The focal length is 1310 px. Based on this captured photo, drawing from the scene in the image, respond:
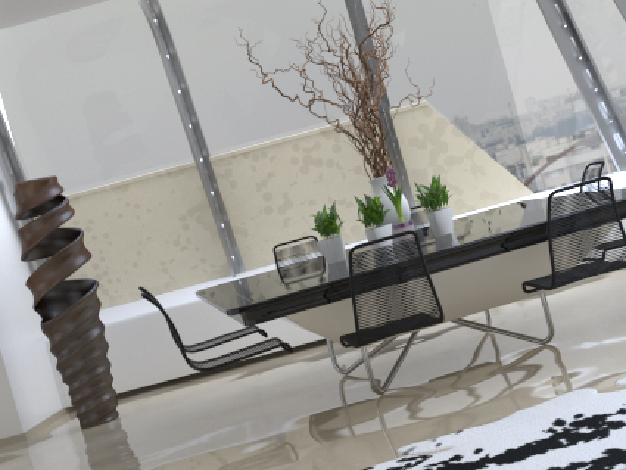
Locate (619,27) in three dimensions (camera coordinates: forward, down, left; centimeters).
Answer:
(973, -158, -233)

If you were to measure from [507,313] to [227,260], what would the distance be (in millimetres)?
2597

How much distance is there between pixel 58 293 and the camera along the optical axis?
9.92 m

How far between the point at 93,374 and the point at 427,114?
340 centimetres

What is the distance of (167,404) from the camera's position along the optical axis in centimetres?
973

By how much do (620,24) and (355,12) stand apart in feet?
6.82

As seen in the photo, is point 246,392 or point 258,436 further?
point 246,392

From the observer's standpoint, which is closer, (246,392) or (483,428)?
(483,428)

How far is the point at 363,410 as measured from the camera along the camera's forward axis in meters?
7.10

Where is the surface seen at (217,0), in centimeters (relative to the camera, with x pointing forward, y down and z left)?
(1050, -187, 76)

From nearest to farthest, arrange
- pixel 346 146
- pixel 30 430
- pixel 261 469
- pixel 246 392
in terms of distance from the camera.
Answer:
1. pixel 261 469
2. pixel 246 392
3. pixel 30 430
4. pixel 346 146

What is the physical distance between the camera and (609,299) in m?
8.68

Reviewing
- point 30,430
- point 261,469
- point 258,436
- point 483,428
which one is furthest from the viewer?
point 30,430

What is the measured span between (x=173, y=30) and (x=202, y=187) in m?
1.32

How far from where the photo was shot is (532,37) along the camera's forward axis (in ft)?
34.8

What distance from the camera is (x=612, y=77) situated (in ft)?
34.1

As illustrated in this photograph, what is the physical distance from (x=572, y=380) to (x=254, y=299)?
5.33 ft

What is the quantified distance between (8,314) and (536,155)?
443 cm

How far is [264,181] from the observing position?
1096 centimetres

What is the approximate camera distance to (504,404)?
614 centimetres

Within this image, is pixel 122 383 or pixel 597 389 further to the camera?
pixel 122 383

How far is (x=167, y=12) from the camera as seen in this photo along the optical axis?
34.6ft

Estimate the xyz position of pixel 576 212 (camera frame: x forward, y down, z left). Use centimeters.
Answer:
(658, -11, -134)
